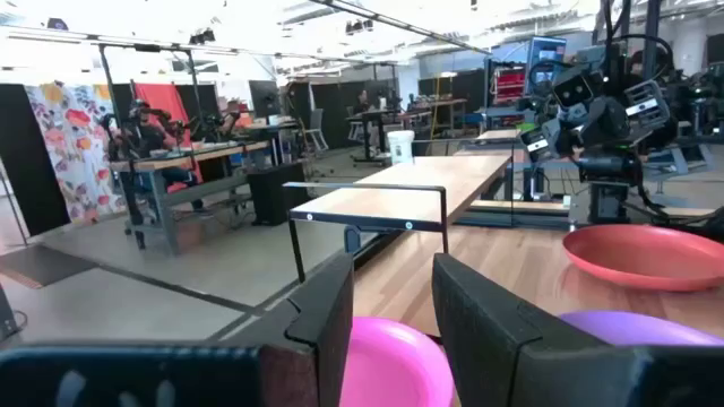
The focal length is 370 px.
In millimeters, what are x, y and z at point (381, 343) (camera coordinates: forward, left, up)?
(399, -19, -149)

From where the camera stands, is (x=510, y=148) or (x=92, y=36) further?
(x=92, y=36)

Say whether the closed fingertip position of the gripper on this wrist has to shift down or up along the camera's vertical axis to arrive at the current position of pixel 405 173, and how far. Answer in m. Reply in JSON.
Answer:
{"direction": "up", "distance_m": 0.074}

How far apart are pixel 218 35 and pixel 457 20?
10.830 feet

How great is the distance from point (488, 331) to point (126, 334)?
2601 mm

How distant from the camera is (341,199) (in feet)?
1.58

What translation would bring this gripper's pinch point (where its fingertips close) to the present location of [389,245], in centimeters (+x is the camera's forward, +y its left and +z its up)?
(59.8, -3.9, -5.7)

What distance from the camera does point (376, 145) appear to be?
5.81m

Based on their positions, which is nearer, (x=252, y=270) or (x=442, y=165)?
(x=442, y=165)

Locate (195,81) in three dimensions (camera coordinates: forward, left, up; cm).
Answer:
(444.3, 206.4, 152.1)

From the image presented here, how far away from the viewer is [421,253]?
655mm

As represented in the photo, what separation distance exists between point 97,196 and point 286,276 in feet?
12.14

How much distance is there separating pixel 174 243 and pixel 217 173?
0.95m

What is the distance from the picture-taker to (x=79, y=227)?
4.69m

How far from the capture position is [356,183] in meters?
0.56

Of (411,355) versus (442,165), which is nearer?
(411,355)

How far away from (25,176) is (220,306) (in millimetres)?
3618

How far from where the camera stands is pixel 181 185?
11.957 feet

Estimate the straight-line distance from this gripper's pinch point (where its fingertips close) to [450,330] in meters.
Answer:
0.03

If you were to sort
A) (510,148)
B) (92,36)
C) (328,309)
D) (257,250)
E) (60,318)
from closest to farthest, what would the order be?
1. (328,309)
2. (510,148)
3. (60,318)
4. (257,250)
5. (92,36)

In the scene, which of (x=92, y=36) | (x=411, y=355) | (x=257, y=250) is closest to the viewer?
(x=411, y=355)

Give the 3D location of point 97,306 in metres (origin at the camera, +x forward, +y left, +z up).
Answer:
(2.500, 1.838, -0.694)

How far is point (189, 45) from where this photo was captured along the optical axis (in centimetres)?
486.5

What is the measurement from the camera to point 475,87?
5169mm

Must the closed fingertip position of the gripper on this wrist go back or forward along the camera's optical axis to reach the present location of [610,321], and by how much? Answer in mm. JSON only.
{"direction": "forward", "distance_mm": 271}

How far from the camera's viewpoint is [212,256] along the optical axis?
3.26 meters

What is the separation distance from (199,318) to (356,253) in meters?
1.95
